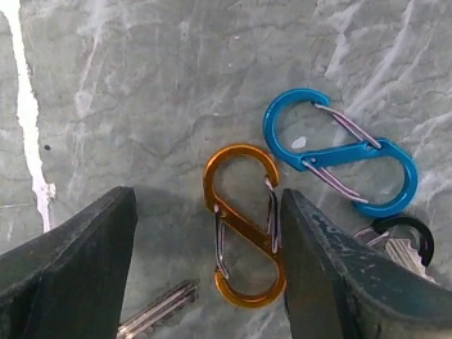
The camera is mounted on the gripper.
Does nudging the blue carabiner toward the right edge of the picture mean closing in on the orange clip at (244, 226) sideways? No.
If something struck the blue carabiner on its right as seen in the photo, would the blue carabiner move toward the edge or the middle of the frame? The middle.
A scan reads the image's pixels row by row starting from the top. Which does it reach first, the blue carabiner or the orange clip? The blue carabiner.
